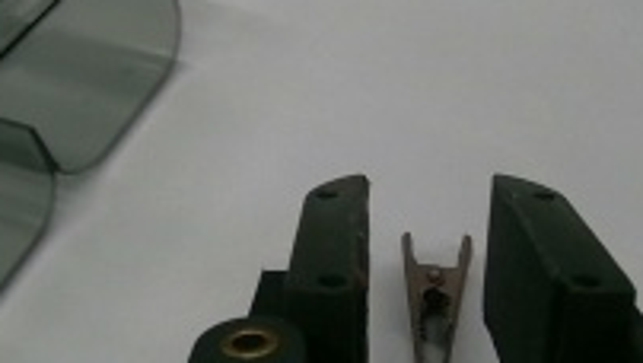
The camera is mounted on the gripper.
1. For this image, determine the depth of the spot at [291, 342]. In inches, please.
Looks like 2.8 inches.
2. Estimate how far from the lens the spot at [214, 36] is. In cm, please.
21.2 centimeters from the camera.
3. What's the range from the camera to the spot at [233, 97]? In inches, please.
About 7.7 inches.
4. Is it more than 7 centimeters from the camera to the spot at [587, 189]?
yes
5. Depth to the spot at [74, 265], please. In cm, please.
I'd say 16.3 centimeters.
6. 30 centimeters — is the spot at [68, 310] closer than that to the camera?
yes
